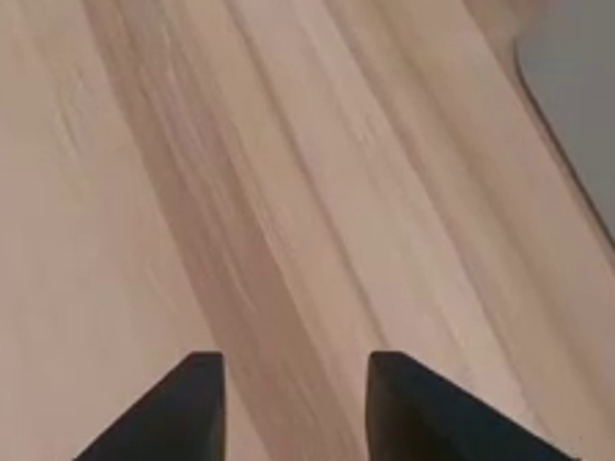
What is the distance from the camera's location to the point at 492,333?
0.943 feet

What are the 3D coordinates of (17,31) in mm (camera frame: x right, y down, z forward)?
(-91, -62, 270)

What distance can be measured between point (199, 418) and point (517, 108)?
270mm

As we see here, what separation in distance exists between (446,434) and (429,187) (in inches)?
8.81

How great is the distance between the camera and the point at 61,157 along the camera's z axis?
25.8cm

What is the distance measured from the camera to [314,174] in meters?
0.288

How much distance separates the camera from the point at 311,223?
0.918 feet

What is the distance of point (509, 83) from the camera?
0.334 metres

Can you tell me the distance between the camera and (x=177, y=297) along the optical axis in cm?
25.4

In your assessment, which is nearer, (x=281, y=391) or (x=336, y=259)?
(x=281, y=391)

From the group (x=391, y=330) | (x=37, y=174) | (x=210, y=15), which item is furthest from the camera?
(x=210, y=15)

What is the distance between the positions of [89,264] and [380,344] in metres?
0.090

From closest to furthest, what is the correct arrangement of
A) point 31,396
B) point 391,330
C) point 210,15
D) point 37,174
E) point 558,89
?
1. point 31,396
2. point 37,174
3. point 391,330
4. point 210,15
5. point 558,89

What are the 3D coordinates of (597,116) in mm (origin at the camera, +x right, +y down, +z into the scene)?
(96, -38, 308)

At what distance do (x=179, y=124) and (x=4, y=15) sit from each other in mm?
65

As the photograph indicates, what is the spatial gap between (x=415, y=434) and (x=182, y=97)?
20.9 centimetres

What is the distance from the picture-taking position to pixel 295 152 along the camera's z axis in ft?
0.947

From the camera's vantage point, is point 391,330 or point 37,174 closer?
point 37,174

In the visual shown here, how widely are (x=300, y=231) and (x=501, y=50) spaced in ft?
0.388

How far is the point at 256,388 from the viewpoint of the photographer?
0.251 m

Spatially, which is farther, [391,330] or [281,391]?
[391,330]

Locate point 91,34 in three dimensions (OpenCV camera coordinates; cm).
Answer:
(-7.0, -6.3, 27.9)

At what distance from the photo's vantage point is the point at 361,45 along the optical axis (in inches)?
12.50
